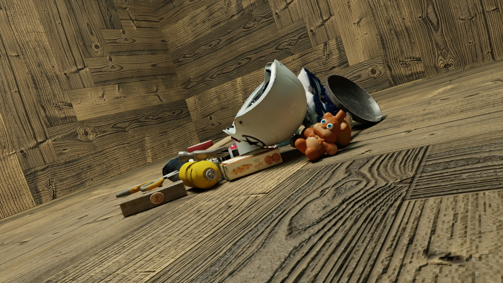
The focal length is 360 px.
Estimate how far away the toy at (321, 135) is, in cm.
79.9
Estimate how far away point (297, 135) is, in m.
0.86
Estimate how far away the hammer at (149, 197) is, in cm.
100.5
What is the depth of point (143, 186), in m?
0.98
